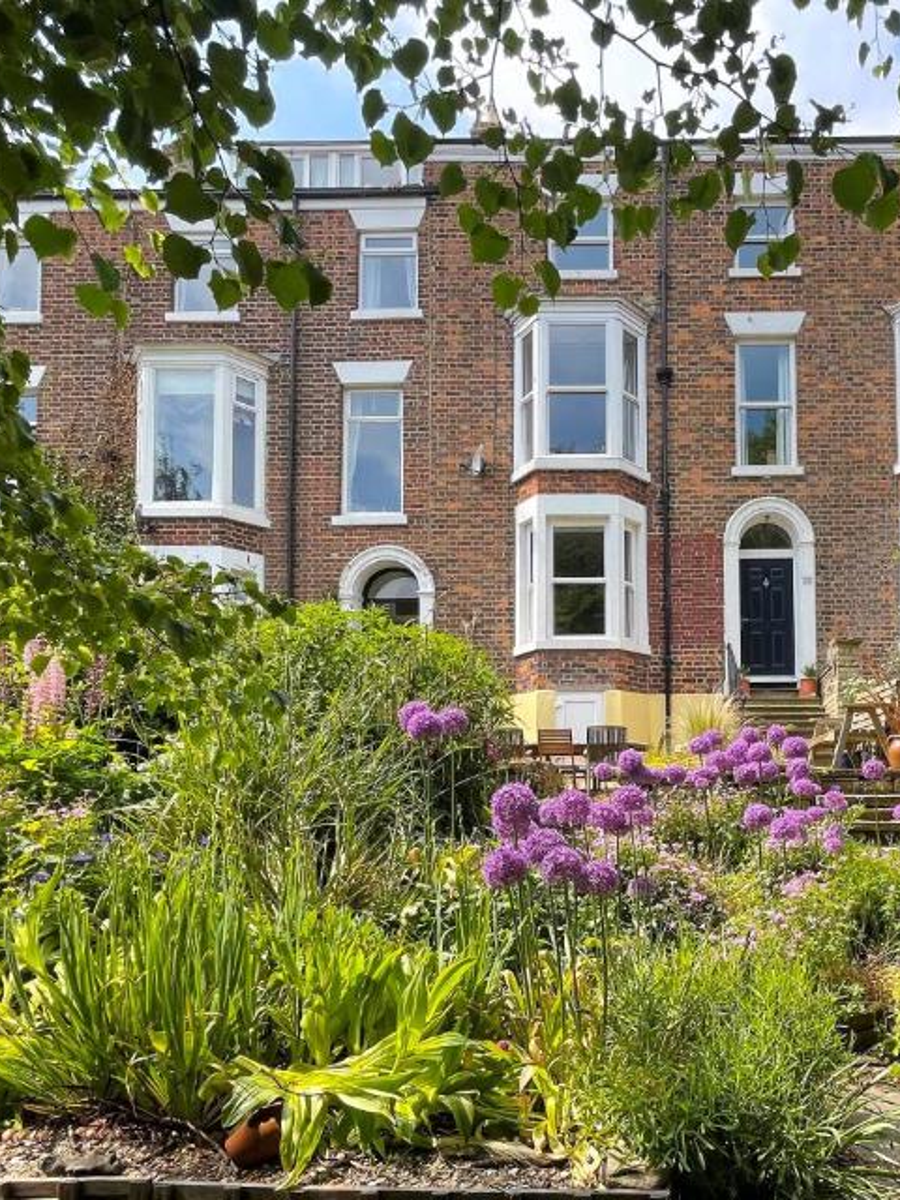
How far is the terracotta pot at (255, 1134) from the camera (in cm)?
341.2
